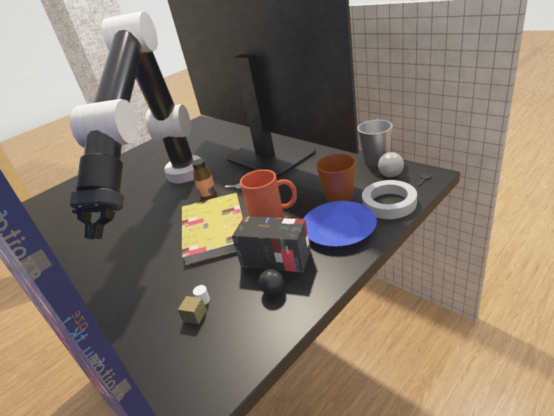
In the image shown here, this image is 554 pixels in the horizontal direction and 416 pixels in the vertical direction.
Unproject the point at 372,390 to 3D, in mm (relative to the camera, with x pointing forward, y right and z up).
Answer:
(1292, 308, -590)

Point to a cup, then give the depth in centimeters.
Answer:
(375, 141), 93.2 centimeters

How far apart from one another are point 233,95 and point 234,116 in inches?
2.74

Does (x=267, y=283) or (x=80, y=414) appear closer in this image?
(x=267, y=283)

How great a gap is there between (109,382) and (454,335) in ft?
4.388

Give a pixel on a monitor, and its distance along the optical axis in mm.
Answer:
[273, 73], 949 mm

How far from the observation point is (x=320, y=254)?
2.463 ft

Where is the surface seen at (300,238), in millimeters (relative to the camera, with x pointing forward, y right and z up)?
(698, 42, -53)

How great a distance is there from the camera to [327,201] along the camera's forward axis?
89.1 centimetres

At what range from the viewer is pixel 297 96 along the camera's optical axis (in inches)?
36.60

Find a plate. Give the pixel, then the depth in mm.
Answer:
(340, 223), 811 mm

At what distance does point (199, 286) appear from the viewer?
696 millimetres

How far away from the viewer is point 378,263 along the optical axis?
0.720m

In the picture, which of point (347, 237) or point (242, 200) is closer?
point (347, 237)

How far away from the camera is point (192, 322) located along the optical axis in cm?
66.2

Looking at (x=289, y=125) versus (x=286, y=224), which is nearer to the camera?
(x=286, y=224)

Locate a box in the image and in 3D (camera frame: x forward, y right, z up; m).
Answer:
(272, 243), at (0.699, -0.008, -0.062)

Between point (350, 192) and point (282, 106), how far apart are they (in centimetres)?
28.5

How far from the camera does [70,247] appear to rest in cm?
92.0

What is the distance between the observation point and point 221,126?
1389 millimetres

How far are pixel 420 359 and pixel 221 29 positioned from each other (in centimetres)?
119.7
